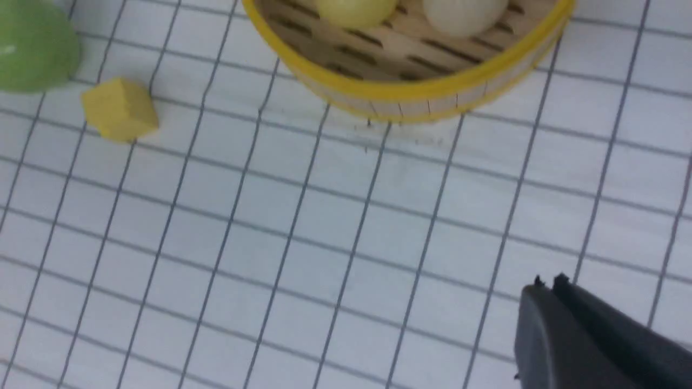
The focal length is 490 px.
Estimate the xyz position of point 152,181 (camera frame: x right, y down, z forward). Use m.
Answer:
(-0.172, -0.018, 0.417)

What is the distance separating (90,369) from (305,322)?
0.197 metres

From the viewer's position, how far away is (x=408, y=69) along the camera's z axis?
12.90 inches

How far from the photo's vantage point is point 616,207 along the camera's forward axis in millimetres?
311

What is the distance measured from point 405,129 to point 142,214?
23.3 cm

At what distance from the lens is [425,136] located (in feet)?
1.150

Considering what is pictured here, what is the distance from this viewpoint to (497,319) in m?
0.325

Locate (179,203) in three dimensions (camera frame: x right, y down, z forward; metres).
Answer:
(-0.146, 0.000, 0.406)

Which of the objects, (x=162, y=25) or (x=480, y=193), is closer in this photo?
(x=480, y=193)

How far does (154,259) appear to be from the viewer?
1.338ft

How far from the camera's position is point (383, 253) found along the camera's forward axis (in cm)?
35.2

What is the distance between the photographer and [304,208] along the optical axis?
37.0cm

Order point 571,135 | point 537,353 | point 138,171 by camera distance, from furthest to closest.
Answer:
point 138,171 → point 571,135 → point 537,353

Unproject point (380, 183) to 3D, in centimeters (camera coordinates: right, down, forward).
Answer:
(1.7, -1.4, 35.5)

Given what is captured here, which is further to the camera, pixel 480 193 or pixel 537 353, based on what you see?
pixel 480 193

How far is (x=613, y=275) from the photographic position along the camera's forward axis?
0.309 m

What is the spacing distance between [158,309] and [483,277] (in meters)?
0.256

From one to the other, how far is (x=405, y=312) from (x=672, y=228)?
0.175 meters

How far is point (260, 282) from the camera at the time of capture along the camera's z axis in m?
0.375

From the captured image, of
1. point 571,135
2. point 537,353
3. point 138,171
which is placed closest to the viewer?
point 537,353

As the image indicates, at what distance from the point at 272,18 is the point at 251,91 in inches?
3.22

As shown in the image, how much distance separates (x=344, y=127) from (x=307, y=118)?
32 mm
